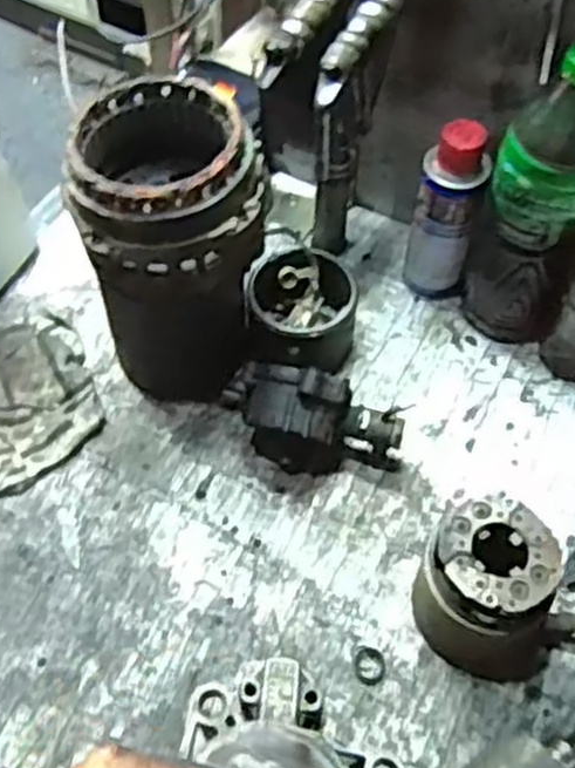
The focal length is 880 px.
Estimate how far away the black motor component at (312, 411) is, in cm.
66.3
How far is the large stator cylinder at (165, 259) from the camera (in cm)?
66.6
